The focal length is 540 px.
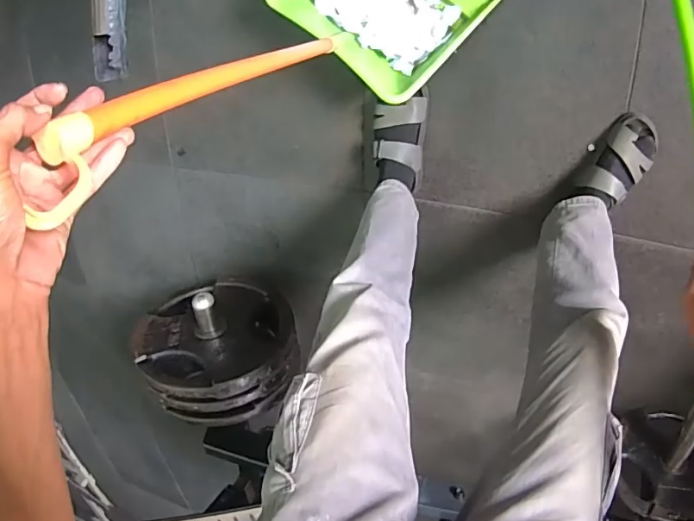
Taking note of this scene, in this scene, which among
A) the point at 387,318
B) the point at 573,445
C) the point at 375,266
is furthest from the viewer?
the point at 375,266

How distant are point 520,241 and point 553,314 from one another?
1.315ft

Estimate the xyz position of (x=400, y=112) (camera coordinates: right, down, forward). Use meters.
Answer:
(0.096, -0.270, 0.945)

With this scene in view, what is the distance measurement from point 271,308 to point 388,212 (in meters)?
0.451

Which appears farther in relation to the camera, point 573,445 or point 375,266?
point 375,266

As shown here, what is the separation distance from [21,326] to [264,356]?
0.854m

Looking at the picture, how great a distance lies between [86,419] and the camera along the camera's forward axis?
2428mm

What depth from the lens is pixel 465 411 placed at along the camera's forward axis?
1.287 m

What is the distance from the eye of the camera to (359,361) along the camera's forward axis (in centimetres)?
62.5

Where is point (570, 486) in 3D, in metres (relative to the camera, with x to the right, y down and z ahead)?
(0.215, 0.221, 0.454)

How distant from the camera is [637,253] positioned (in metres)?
0.978

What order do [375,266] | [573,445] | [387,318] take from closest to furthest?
[573,445] < [387,318] < [375,266]

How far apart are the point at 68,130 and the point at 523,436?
1.675 ft

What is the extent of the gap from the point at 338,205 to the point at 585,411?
30.05 inches

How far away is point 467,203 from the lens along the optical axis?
1.061m

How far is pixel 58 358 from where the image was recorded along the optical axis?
214.3 cm

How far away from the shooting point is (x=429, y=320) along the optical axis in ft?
4.099

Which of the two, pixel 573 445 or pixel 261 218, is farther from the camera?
pixel 261 218

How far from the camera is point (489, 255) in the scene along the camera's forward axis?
3.624 ft

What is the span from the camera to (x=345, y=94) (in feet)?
3.319

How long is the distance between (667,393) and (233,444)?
107.6 cm

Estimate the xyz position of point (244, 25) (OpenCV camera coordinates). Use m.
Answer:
(-0.219, -0.486, 1.017)
